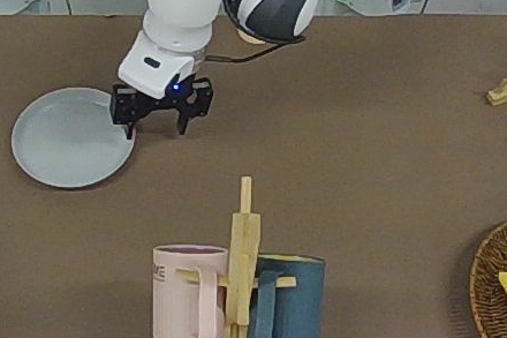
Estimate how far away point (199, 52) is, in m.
0.900
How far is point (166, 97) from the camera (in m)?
0.959
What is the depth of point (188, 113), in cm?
104.2
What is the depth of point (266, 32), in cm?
86.7
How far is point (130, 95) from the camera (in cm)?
98.4
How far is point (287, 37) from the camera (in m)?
0.880
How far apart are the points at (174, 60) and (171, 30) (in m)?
0.044
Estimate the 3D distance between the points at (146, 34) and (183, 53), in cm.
5.3
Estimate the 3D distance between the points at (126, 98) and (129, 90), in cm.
1.4
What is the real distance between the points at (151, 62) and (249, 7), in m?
0.139
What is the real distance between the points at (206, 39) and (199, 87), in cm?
13.0
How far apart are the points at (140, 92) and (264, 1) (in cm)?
23.0
